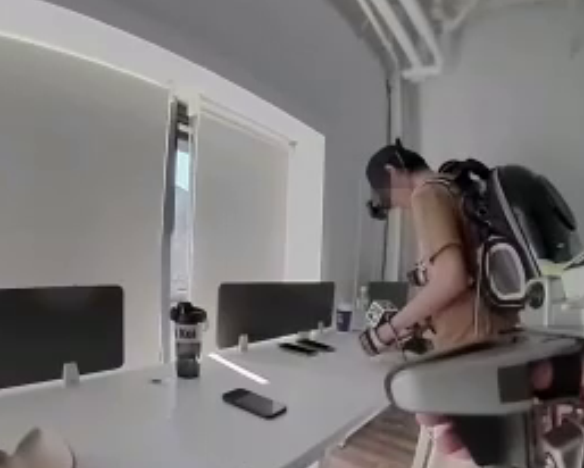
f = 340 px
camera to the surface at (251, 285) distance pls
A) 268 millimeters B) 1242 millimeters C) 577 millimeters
B
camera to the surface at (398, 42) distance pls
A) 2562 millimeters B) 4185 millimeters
A
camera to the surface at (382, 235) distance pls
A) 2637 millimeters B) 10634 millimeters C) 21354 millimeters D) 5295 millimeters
A
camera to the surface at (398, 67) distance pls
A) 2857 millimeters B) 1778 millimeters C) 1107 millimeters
A
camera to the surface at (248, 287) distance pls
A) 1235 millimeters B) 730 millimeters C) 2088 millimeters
A
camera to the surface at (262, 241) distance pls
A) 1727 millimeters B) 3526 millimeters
A
